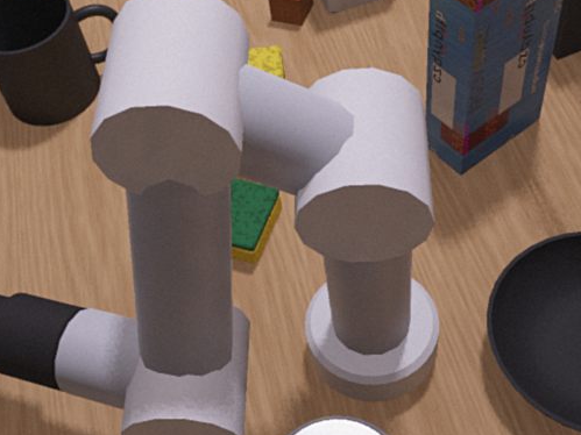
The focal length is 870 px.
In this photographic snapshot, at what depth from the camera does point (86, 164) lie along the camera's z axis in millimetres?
717

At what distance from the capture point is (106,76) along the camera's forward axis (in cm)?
38.1

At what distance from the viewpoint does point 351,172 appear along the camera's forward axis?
1.293ft

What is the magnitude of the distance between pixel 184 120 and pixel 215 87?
22 mm

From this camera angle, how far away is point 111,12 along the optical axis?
72.2 cm

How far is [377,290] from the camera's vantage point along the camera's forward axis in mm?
487

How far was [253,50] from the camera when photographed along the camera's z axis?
72.3 centimetres

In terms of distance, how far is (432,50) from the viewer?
0.601m

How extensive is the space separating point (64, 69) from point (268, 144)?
0.374m

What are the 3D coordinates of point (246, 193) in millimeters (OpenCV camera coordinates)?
(-33, -18, 652)

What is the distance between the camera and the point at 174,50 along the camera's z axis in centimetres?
36.7

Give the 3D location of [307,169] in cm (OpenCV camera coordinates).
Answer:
(0.8, -2.2, 40.1)

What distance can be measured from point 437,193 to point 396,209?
266 millimetres

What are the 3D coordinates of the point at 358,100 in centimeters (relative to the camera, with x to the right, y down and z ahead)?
(3.2, -5.6, 41.9)

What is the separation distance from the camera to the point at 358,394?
563 millimetres
